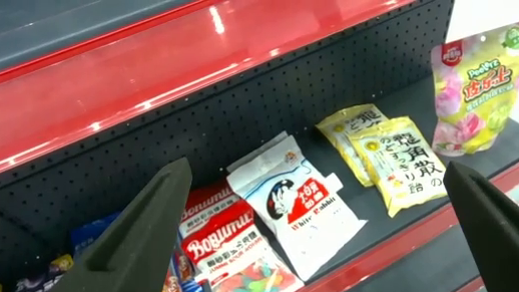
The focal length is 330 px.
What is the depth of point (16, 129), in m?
0.16
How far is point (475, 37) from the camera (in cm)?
50.3
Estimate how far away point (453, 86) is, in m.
0.52
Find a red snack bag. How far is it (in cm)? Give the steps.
Location: (251, 279)
Edge pixels: (208, 281), (268, 244)
Size in pixels = √((268 - 208)² + (281 - 244)²) = 70 px
Real size ≈ 10.4 cm
Distance = focal length · real size / size in pixels = 330 · 10.4 / 70 = 49.0 cm
